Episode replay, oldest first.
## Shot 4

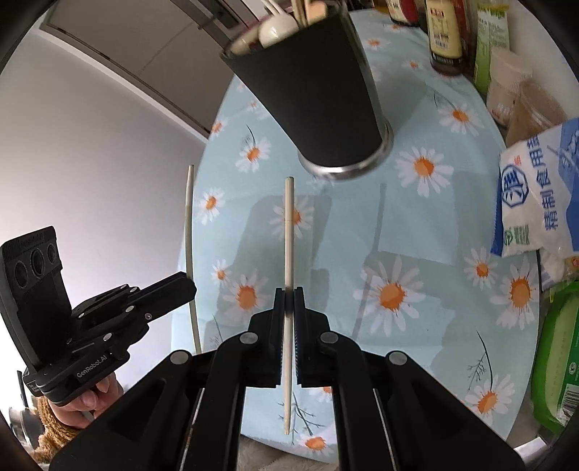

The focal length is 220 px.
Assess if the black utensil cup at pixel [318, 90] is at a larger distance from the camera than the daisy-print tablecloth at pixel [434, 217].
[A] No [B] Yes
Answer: [A] No
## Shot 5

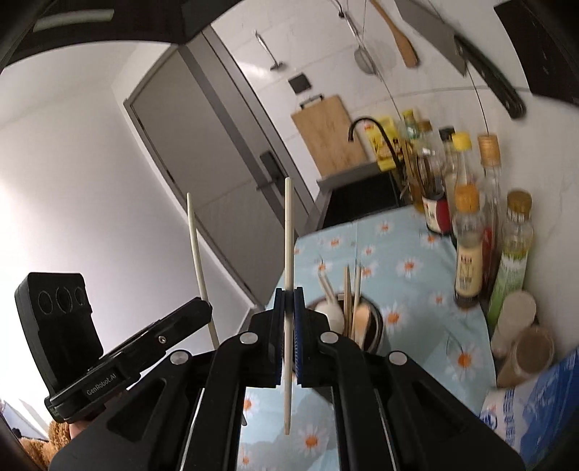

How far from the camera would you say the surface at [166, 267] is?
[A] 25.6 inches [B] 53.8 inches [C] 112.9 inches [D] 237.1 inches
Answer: [B] 53.8 inches
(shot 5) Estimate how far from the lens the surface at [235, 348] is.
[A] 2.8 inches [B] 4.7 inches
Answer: [A] 2.8 inches
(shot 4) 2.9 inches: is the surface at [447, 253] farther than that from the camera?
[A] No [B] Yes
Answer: [B] Yes
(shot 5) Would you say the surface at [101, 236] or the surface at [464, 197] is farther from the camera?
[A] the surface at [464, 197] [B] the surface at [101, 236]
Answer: [B] the surface at [101, 236]
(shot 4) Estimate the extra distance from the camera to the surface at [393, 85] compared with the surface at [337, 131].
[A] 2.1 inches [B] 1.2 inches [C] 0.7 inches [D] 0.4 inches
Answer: [A] 2.1 inches
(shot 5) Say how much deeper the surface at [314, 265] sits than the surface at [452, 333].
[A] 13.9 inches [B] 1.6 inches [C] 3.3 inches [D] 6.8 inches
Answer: [A] 13.9 inches
